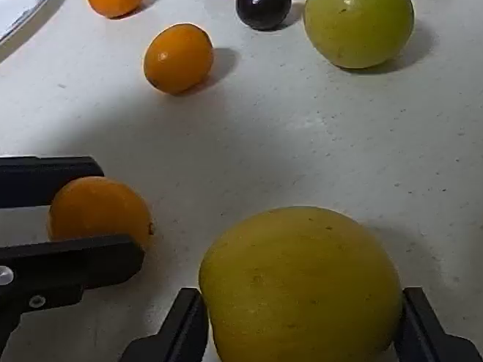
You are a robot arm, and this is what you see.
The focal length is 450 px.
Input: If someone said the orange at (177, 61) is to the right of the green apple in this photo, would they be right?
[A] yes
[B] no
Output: [B] no
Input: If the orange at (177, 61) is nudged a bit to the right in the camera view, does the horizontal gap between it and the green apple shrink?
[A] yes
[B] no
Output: [A] yes
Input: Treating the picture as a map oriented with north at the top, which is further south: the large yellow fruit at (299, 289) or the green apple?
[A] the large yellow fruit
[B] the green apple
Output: [A] the large yellow fruit
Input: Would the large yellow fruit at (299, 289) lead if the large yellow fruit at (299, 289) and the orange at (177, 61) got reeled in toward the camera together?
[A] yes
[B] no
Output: [A] yes
